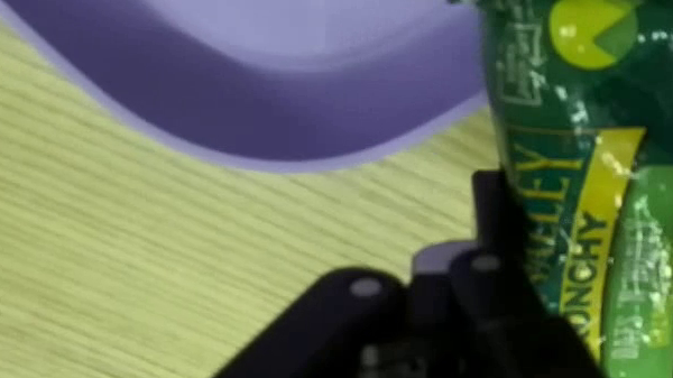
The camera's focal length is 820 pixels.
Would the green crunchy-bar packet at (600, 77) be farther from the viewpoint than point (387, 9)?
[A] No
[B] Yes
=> A
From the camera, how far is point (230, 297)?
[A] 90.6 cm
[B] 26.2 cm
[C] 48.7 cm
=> B
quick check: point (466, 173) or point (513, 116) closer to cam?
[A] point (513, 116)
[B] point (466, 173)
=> A
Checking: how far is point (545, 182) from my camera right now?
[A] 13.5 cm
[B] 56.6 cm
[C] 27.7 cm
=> A
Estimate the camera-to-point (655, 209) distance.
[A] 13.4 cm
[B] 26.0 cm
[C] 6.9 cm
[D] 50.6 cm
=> A
